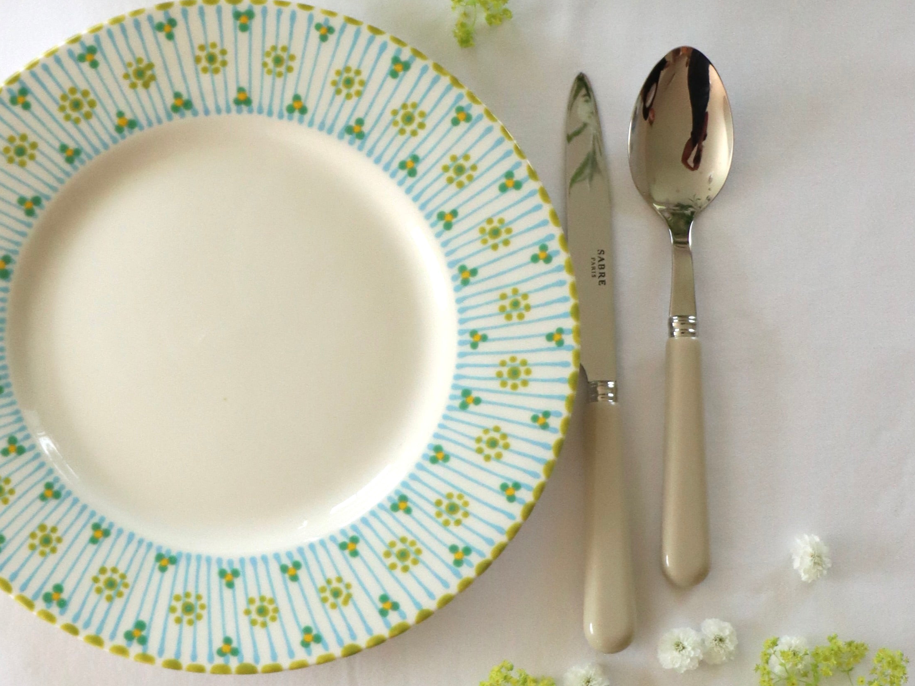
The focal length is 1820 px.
Please compute the straight-line distance between the dinner plate located at (232, 336) and the spoon located at (676, 197).

7.3 inches

I need to know if the knife is closer than 10 inches to the camera.

No

What distance separates the dinner plate from the camera?

27.9 inches

What's the distance from my viewpoint to the spoon?

28.3 inches

Checking: how far is the point at (908, 676) from my camera right now?

27.9 inches

Say the depth of the point at (500, 659).

27.6 inches

Estimate the camera's range to the point at (818, 521).

28.1 inches

